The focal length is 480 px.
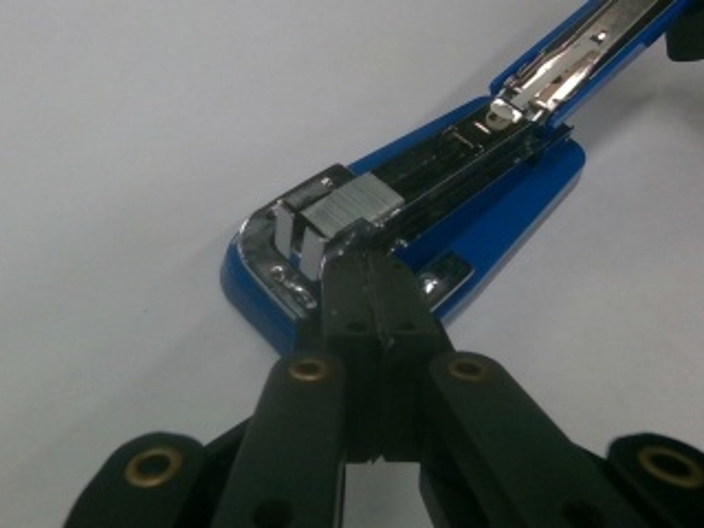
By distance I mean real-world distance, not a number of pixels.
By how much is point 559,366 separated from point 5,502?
138 millimetres

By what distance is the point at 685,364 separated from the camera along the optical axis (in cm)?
14.3

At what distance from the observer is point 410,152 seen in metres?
0.12

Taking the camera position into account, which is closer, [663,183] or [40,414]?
[40,414]

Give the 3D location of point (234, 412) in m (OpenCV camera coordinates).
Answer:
(-0.028, 0.036, 0.113)

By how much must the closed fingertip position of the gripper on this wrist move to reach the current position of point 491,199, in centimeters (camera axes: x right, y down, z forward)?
(3.9, -2.5, 2.7)

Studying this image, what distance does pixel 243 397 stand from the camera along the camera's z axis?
11.5 centimetres

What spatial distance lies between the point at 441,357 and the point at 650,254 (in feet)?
0.43

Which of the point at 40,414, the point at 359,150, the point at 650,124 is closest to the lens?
the point at 40,414

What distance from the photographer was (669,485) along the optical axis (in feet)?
0.18

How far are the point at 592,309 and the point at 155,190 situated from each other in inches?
5.56

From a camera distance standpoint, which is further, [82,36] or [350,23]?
[350,23]

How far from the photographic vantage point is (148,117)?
16.9 cm

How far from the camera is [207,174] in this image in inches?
6.18

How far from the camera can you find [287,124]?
17.9cm

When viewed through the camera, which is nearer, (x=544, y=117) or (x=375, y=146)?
(x=544, y=117)

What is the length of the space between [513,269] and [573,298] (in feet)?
0.06

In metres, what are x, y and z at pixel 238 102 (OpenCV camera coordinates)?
(-0.044, -0.063, 0.182)

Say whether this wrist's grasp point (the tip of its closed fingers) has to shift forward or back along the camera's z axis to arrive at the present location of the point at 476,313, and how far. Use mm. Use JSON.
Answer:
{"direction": "forward", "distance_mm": 28}

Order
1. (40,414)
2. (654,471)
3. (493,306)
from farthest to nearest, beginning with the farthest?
(493,306) → (40,414) → (654,471)

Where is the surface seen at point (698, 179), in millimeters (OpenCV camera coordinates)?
(136, -33, 198)

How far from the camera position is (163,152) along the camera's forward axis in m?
0.16

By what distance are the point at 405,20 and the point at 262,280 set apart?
0.19 metres

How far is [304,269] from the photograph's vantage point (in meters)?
0.10

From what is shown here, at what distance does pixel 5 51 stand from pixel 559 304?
226 mm

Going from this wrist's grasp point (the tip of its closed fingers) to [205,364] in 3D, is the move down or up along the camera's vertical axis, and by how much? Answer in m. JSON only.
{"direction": "down", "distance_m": 0.019}

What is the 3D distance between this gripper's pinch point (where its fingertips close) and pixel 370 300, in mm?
28
